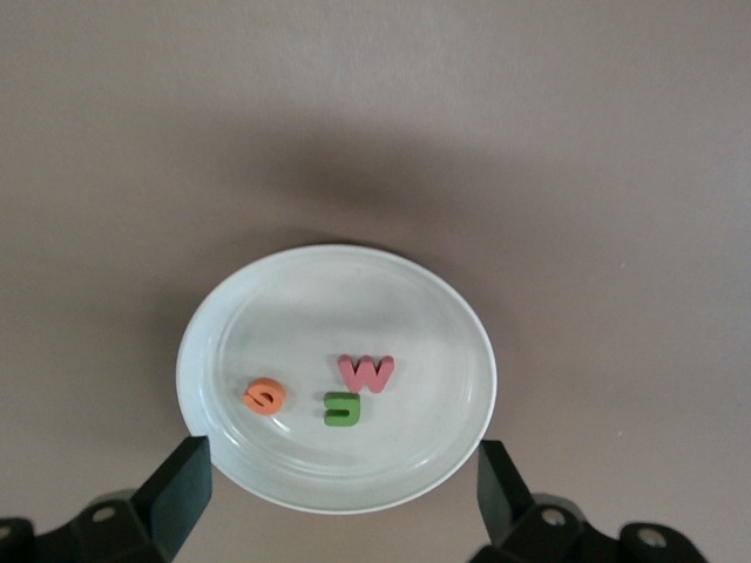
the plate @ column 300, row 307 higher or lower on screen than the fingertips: higher
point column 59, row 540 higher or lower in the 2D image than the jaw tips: lower
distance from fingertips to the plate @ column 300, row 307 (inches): 5
